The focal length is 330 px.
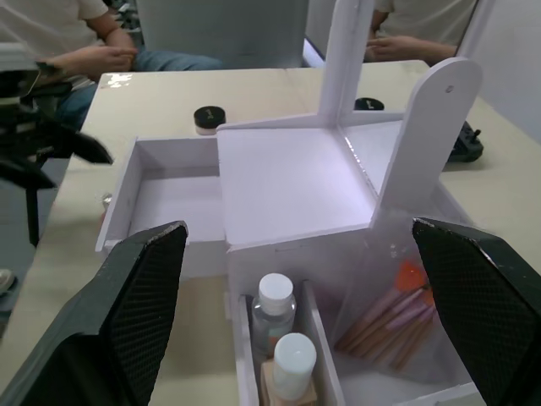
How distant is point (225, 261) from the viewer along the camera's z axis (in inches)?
10.52

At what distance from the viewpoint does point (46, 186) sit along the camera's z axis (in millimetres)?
292

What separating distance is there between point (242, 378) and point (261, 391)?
5.3 centimetres

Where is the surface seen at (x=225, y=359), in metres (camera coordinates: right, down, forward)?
(-0.041, 0.141, 0.293)

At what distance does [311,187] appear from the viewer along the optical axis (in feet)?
0.938

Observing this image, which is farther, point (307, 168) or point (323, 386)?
point (307, 168)

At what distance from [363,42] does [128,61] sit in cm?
90.1

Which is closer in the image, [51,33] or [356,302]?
[356,302]

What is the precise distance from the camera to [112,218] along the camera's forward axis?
10.42 inches

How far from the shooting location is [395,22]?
1.060 m

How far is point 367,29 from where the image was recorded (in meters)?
0.289

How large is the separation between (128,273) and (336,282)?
0.231 m

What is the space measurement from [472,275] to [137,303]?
7.3 cm

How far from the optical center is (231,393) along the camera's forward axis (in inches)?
10.76

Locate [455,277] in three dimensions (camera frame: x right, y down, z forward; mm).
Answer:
(46, 19, 82)

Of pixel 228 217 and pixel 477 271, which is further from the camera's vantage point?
pixel 228 217

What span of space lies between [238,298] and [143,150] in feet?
0.601

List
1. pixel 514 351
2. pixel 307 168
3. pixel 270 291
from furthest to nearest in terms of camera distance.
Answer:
pixel 307 168 → pixel 270 291 → pixel 514 351

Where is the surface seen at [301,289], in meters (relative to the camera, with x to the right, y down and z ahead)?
(0.025, 0.074, 0.273)

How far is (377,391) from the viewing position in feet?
0.894

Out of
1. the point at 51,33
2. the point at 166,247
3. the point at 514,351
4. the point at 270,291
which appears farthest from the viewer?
the point at 51,33

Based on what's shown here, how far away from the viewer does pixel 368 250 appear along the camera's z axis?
0.254 metres

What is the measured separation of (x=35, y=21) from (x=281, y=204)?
1.087 m
